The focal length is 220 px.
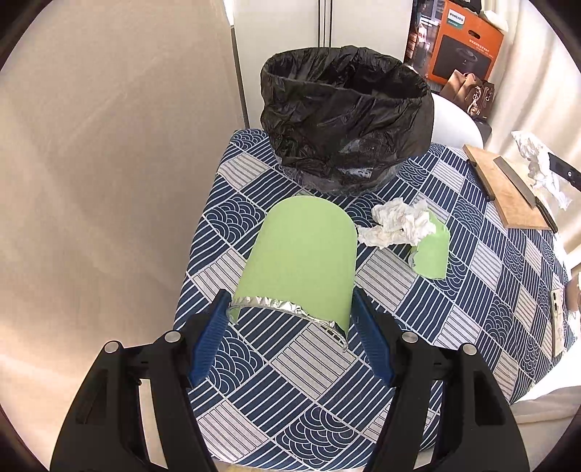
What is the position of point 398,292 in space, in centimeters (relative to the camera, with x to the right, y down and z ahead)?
(14.4, 7.5, 26.7)

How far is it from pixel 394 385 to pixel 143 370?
88 millimetres

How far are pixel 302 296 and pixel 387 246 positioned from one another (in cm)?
23.6

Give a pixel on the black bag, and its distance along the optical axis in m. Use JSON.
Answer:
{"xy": [345, 116], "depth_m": 0.194}

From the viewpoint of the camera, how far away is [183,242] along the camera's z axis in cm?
63.1

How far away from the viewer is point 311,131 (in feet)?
0.713

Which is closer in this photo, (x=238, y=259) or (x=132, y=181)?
(x=238, y=259)

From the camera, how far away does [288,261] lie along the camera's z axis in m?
0.100

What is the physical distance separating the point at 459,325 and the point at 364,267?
175 mm

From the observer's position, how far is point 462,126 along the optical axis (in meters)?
0.454

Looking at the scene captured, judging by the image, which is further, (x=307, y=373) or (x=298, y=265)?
(x=307, y=373)

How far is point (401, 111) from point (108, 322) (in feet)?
1.802

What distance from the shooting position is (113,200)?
1.066 feet

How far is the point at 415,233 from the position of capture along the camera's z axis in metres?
0.245

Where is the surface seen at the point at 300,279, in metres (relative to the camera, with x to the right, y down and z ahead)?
(0.005, 0.018, 0.094)

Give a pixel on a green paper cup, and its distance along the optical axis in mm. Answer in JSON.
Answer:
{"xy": [301, 261], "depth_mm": 99}

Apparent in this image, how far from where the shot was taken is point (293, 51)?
11.07 inches

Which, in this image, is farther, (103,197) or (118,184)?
(118,184)

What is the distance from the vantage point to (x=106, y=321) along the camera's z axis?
0.285 meters
